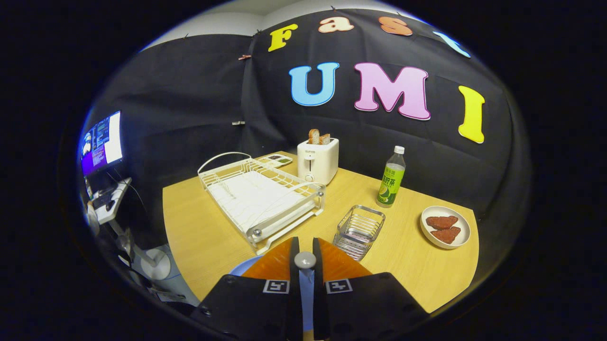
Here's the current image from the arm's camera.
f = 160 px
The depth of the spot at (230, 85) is 81.7 cm.
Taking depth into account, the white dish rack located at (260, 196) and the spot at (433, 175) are 73.8 cm apart.
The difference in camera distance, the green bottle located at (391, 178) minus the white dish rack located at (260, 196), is -9.9 cm.
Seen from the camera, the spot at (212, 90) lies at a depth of 73.7 cm.
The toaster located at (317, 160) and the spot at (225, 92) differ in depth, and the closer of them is the toaster located at (317, 160).
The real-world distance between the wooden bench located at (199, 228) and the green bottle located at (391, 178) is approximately 58.5 cm.
